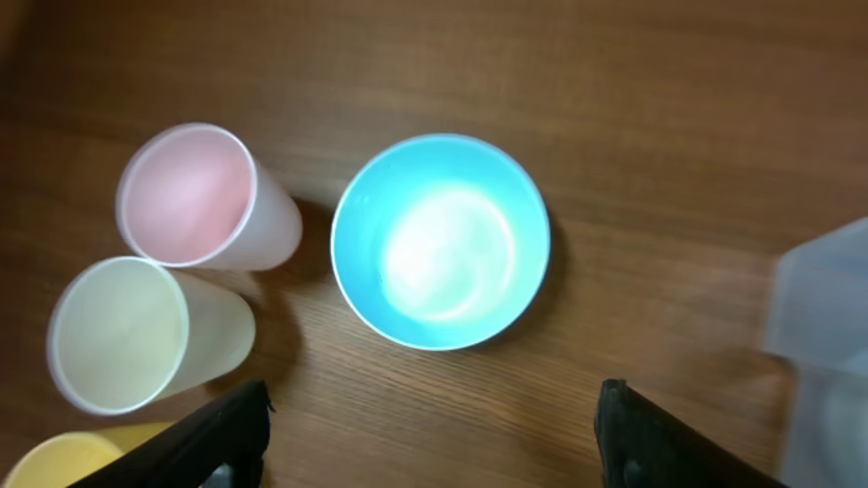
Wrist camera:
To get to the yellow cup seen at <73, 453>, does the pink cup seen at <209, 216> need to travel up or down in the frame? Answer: Down.
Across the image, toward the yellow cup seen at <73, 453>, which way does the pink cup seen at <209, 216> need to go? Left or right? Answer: Left.
